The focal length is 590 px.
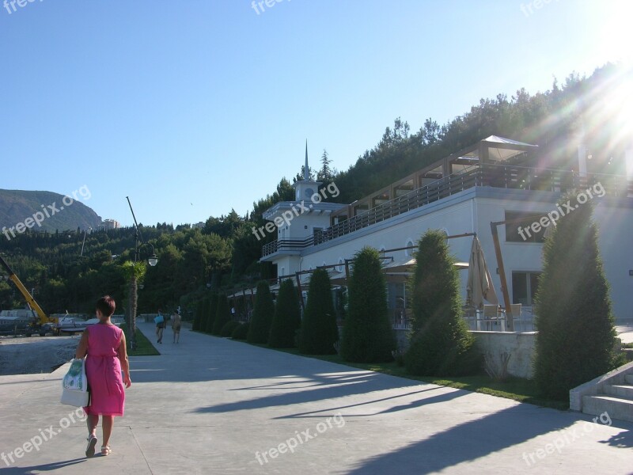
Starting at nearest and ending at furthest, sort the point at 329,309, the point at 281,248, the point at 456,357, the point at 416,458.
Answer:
the point at 416,458
the point at 456,357
the point at 329,309
the point at 281,248

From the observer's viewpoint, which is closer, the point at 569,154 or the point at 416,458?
the point at 416,458

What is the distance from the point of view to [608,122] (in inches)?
1786

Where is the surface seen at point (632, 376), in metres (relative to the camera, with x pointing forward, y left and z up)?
(8.59, -4.59, -2.02)

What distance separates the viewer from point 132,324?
21734 millimetres

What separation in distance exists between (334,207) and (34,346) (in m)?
24.2

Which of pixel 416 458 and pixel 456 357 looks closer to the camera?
pixel 416 458

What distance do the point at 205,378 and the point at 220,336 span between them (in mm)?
21717

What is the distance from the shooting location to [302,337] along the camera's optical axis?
19312mm

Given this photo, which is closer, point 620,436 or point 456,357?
point 620,436

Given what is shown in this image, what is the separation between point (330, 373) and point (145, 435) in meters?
7.22

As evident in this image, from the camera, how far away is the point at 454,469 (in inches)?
217

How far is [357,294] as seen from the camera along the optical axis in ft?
53.7

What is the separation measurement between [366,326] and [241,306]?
29.8m

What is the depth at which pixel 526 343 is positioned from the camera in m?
11.6

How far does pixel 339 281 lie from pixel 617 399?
47.1 ft

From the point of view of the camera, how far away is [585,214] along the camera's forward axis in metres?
9.54

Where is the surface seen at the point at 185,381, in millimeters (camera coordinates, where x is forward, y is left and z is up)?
(12078, 2673, -2948)

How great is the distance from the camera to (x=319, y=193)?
58469mm

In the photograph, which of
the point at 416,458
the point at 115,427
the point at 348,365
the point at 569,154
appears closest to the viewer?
the point at 416,458

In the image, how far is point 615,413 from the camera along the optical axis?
790cm

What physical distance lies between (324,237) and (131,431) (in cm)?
3626

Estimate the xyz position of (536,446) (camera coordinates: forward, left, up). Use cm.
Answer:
(641, -238, -227)
